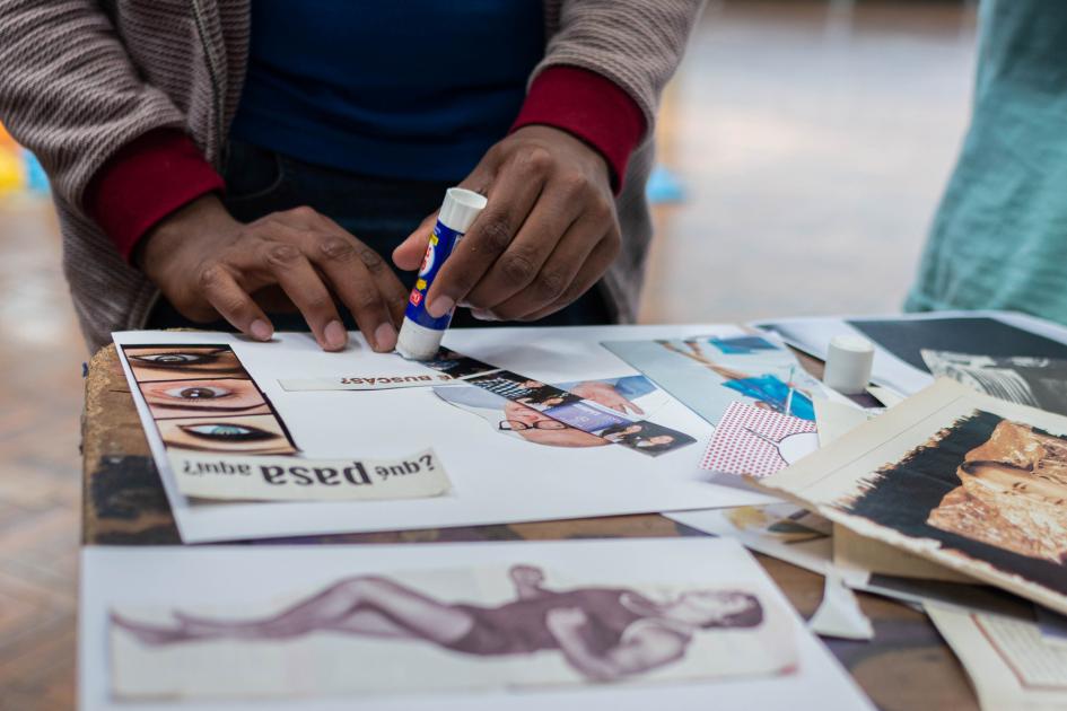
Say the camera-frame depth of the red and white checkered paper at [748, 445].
Approximately 76.0 centimeters.

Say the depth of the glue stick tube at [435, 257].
Approximately 83.8 centimeters.

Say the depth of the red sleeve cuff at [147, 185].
Approximately 91.9 centimeters.

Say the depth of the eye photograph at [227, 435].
Approximately 71.2 centimeters.

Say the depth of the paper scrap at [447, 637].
Approximately 58.7 centimeters.

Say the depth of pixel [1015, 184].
Approximately 119.5 centimeters.

